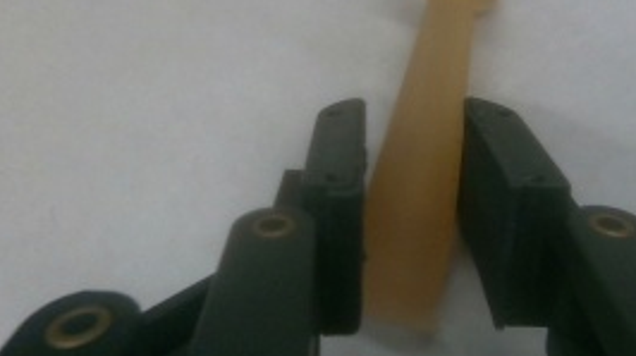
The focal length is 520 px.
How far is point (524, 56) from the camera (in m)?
0.12
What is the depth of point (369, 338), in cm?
9.3
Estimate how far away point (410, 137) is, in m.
0.09
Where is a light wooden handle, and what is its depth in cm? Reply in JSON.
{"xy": [414, 180], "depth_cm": 8.5}
